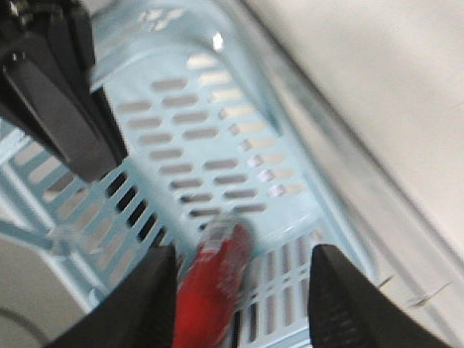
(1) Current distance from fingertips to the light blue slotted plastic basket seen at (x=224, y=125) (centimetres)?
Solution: 33.5
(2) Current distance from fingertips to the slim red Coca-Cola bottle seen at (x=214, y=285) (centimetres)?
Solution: 28.7
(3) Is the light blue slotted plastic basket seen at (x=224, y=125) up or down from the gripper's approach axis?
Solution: down
